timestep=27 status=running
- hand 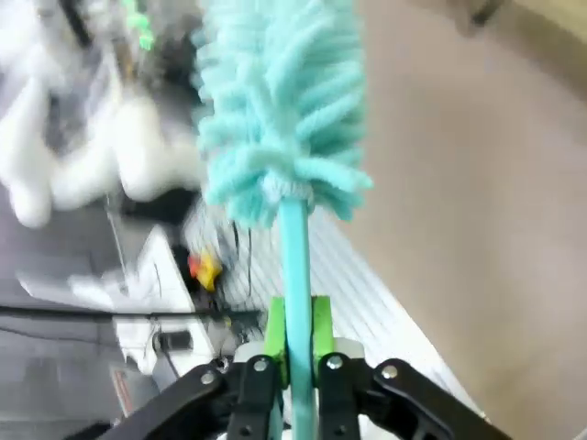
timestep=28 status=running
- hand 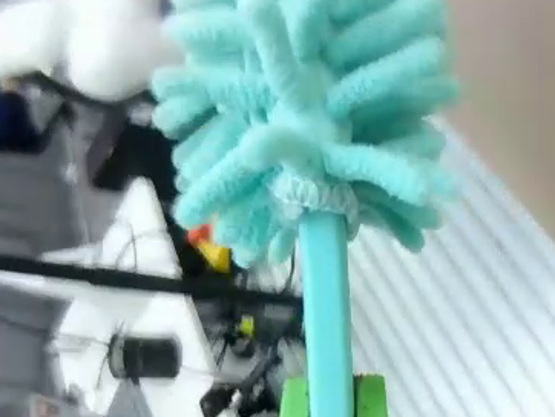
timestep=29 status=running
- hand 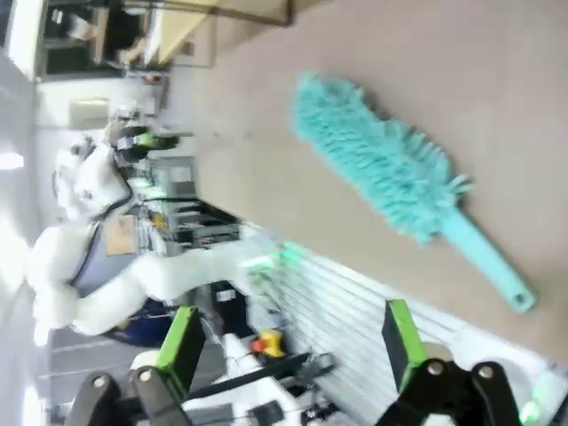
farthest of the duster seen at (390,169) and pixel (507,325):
the duster seen at (390,169)
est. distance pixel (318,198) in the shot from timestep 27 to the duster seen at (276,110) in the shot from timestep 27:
0.038 metres
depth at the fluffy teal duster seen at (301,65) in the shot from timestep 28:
0.115 metres
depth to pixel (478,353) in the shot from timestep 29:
0.435 metres
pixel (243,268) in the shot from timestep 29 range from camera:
0.963 metres
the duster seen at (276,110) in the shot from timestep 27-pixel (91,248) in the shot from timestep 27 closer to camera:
the duster seen at (276,110) in the shot from timestep 27
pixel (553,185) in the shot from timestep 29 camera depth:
0.229 metres
